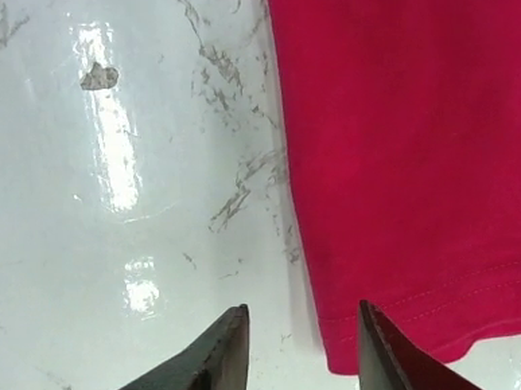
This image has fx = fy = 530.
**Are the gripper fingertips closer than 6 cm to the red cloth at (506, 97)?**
no

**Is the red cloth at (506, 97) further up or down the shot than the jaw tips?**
up

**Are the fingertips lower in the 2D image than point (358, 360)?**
no

